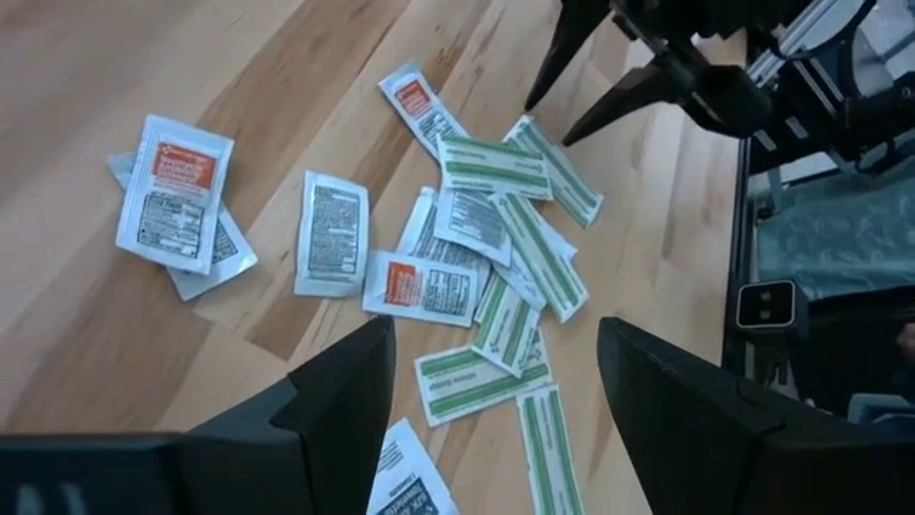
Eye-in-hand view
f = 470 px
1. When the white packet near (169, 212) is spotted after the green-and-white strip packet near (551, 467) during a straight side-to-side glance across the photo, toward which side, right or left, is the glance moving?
Left.
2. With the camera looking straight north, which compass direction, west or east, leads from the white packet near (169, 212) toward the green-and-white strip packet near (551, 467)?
East.
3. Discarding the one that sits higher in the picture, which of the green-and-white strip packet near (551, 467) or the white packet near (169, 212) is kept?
The green-and-white strip packet.
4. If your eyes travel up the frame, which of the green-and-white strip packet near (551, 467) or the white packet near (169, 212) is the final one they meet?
The white packet.
